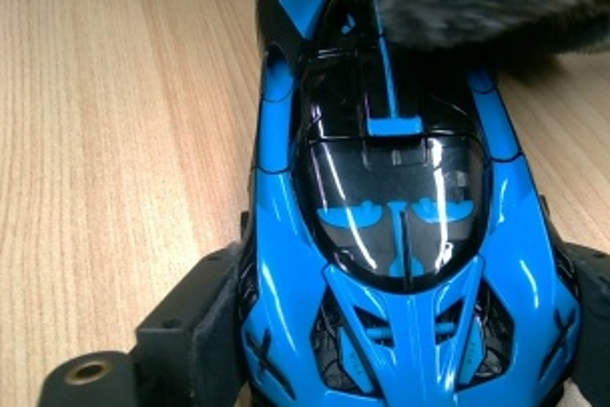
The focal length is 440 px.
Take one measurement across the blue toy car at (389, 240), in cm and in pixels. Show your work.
Real span ≈ 5.9 cm
Opposite edges: (245, 230), (565, 253)
Span in pixels = √((565 - 245)² + (253 - 230)²) = 321 px
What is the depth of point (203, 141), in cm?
13.6
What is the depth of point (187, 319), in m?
0.064
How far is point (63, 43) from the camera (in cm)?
16.0
